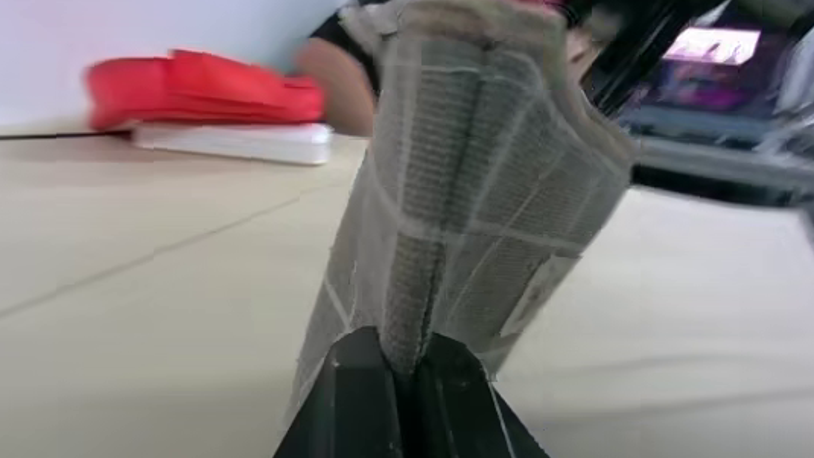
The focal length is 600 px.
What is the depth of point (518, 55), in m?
0.068
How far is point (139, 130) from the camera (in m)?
0.614
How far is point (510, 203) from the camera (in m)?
0.083
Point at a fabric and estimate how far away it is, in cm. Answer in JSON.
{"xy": [184, 87], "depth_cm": 56.6}
